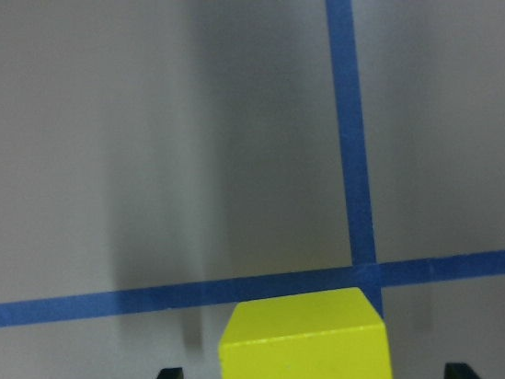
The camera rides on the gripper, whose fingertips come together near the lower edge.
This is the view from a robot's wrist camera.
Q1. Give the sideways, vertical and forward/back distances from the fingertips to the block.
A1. Left: 0.2 inches, up: 0.8 inches and back: 1.4 inches

